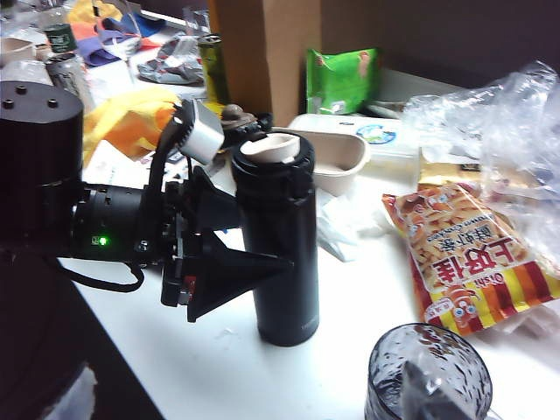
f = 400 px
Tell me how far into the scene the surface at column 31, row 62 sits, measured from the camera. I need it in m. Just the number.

0.836

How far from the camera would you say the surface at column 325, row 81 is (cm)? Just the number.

69.0

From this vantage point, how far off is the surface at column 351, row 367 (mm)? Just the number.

369

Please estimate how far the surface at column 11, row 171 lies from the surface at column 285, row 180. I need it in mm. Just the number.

160

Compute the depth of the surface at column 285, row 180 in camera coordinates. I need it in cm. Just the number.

27.0

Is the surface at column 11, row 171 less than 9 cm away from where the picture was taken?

No.

